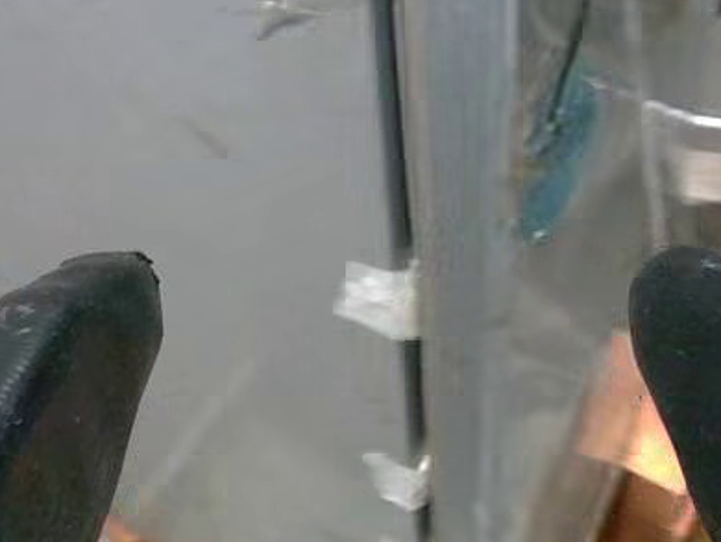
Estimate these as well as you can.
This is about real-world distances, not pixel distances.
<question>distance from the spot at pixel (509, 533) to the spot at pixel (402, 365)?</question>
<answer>Approximately 0.159 m.</answer>
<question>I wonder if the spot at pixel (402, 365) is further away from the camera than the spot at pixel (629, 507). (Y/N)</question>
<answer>N.</answer>
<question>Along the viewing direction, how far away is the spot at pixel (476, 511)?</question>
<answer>Approximately 0.396 m.</answer>
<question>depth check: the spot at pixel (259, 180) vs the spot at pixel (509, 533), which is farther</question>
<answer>The spot at pixel (509, 533).</answer>
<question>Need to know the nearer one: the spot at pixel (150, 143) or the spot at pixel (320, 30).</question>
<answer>The spot at pixel (320, 30).</answer>
